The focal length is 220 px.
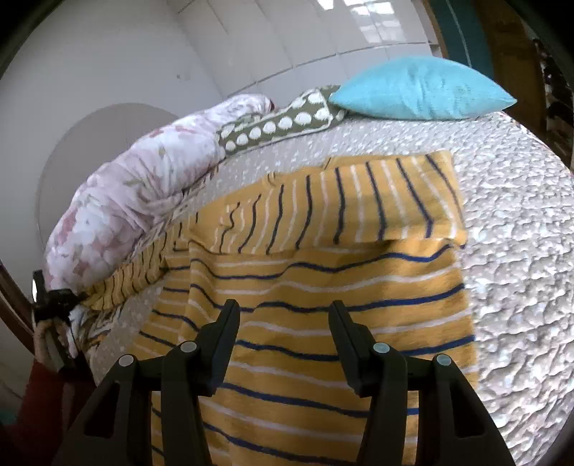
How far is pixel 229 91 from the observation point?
182.8cm

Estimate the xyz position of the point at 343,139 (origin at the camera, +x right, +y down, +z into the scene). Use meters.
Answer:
(0.127, -0.226, 0.416)

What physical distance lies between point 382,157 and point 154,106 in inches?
70.65

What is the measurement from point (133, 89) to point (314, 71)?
1.520 metres

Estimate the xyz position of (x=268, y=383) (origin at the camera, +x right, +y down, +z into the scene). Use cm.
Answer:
(-1.0, 9.7, 13.4)

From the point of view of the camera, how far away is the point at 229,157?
66.7 centimetres

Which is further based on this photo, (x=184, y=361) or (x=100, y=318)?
(x=100, y=318)

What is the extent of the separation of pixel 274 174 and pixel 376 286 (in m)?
0.308

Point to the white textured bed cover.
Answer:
(520, 229)

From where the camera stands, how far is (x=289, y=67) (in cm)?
150.0

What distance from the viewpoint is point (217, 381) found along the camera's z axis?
2.63 inches

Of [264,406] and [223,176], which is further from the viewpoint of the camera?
[223,176]

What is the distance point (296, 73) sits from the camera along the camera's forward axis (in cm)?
153.9

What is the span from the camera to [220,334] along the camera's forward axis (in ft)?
0.274

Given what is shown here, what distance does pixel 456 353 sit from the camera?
97 mm

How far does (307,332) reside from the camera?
0.530ft

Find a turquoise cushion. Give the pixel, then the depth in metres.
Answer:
(420, 90), 0.285 metres

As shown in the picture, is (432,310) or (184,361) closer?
(184,361)

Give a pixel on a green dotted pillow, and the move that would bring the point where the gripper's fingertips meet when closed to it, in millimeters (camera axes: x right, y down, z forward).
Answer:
[280,124], offset (-9, -349, 372)

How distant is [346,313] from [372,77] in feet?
1.582
